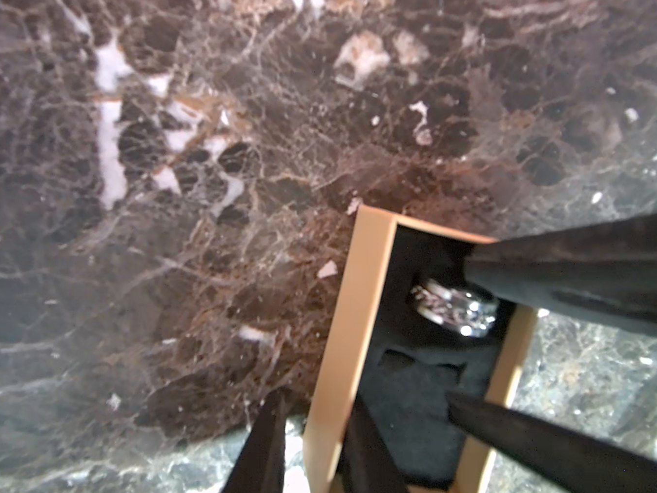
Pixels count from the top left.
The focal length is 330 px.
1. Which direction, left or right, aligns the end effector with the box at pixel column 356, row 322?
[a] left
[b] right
b
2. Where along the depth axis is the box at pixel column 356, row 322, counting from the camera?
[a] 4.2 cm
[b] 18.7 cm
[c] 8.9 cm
c
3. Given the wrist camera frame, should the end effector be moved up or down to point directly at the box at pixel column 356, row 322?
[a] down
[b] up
b
